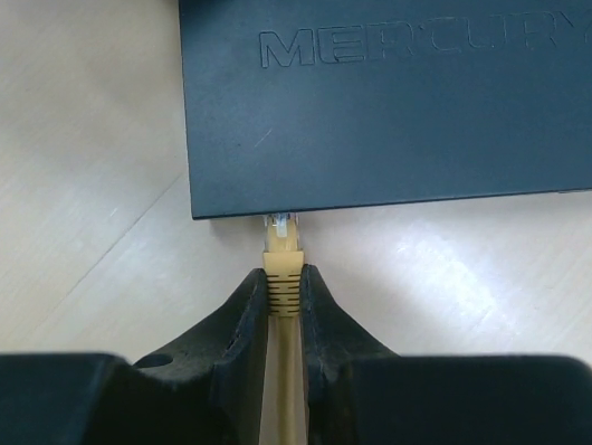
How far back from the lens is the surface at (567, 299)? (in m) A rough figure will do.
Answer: approx. 0.15 metres
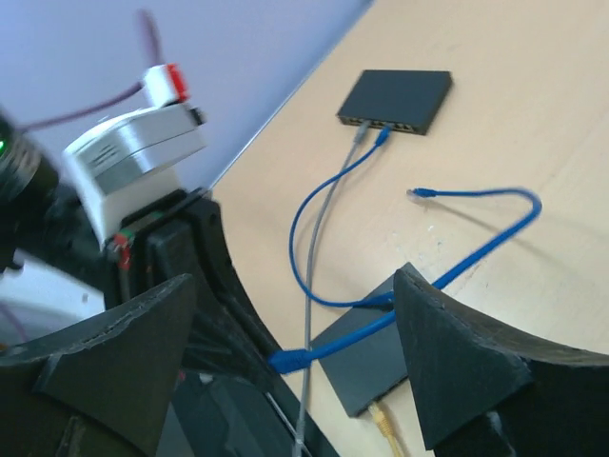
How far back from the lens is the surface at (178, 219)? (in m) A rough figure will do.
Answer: approx. 0.21 metres
